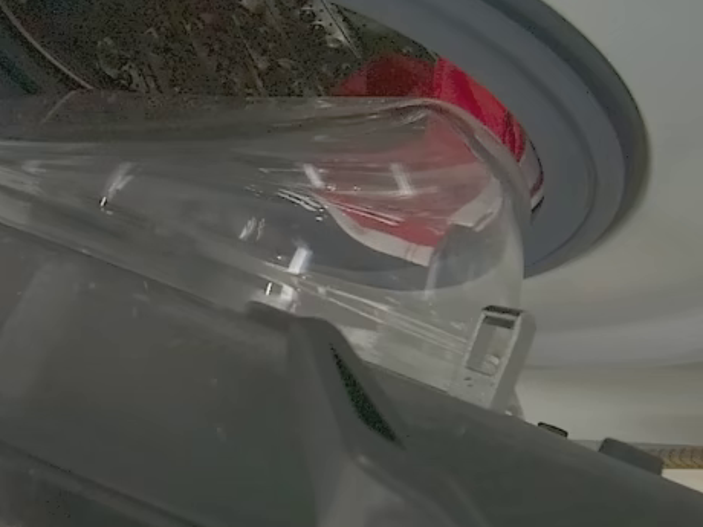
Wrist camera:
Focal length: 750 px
[request] From the camera, how far is the point at 700,158?
[reply] about 10.7 inches
[request] From the camera, how far is the point at 8,35?
[reply] about 13.9 inches
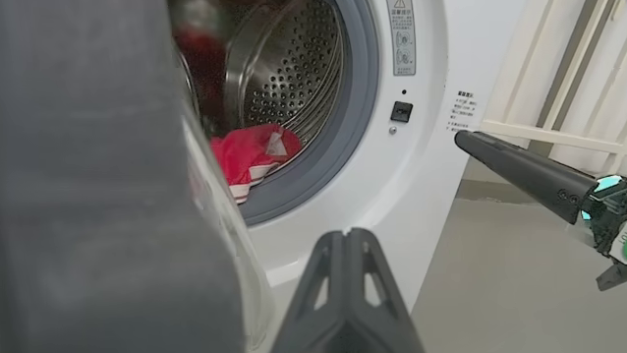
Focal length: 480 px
[request] From the camera, how far is the point at 412,236?
[reply] about 22.2 inches
[request] From the camera, how far is the point at 428,68?
[reply] about 18.9 inches
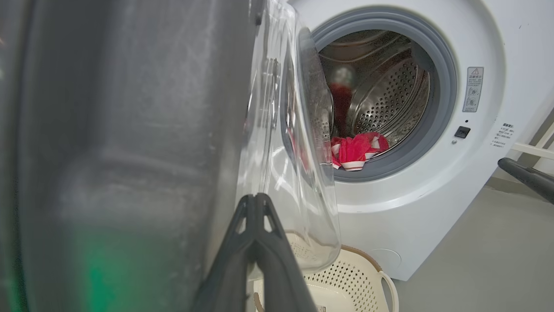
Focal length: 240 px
[request] From the camera, how far is the machine located at 415,208?
[reply] about 21.2 inches
[request] From the camera, how far is the point at 364,94?
[reply] about 28.4 inches
